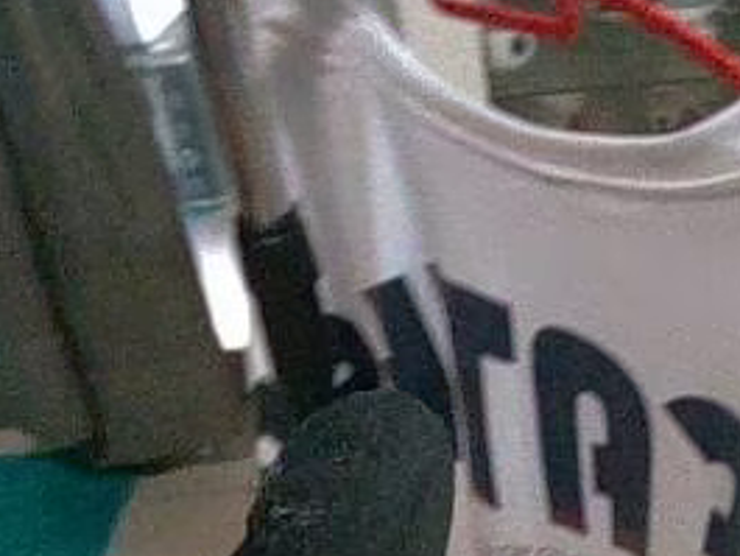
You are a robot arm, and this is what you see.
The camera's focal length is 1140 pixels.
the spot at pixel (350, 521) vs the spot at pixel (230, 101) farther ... spot at pixel (230, 101)
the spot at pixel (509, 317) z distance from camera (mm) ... 432
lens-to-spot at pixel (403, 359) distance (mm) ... 496
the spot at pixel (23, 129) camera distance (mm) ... 1213
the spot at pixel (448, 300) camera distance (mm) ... 458
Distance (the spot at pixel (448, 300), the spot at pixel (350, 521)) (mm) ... 384
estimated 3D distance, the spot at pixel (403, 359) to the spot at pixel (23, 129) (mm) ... 822
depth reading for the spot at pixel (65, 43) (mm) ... 1191
